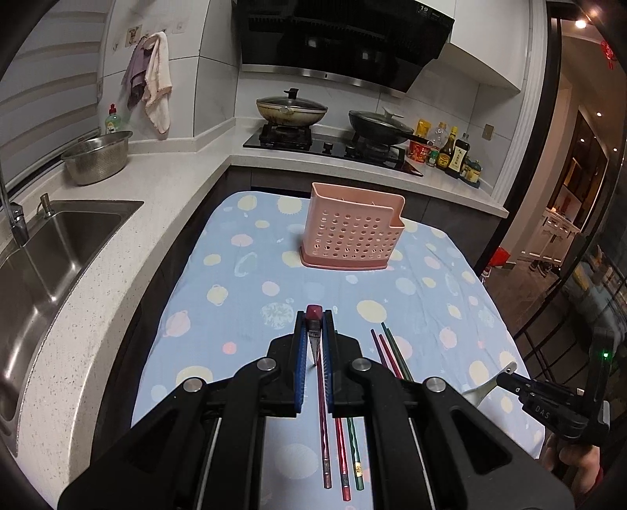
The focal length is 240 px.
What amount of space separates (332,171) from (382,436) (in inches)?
32.59

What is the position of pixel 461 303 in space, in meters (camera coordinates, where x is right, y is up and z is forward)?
(0.318, -0.106, 0.445)

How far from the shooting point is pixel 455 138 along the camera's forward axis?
3.516 ft

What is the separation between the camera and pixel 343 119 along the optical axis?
1196mm

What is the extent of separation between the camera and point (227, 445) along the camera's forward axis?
1.71 inches

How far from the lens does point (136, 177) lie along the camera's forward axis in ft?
1.714

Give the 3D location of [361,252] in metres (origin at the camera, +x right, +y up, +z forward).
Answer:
(0.090, 0.005, 0.449)

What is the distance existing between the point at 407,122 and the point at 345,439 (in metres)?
1.491

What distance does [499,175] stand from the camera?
96.2 cm

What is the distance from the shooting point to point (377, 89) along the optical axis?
1039 millimetres

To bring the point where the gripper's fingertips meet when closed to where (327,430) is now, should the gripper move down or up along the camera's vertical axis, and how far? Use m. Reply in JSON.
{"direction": "down", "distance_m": 0.174}

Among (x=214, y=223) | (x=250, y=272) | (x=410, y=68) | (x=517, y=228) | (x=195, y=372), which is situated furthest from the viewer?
(x=517, y=228)

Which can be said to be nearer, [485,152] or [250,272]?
[250,272]

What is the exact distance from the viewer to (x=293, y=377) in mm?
76

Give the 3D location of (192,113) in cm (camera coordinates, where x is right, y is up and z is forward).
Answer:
(-40.8, 47.5, 63.4)

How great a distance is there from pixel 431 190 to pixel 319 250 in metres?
0.671

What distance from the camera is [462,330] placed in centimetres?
38.5

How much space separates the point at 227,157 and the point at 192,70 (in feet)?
1.147

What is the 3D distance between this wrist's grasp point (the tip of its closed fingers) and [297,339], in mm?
34

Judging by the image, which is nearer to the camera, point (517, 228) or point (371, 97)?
point (371, 97)

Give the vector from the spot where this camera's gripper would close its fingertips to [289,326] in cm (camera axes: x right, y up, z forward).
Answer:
(-3.6, -7.0, 21.0)

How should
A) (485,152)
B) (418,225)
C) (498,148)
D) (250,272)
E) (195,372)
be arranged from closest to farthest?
(195,372)
(250,272)
(418,225)
(498,148)
(485,152)

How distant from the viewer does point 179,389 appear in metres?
0.062

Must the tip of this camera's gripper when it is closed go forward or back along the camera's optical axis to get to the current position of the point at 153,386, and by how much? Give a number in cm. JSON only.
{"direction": "forward", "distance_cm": 8.8}

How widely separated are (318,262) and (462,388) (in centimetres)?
34.4

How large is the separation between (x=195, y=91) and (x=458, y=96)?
4.772 ft

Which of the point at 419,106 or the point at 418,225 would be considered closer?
the point at 418,225
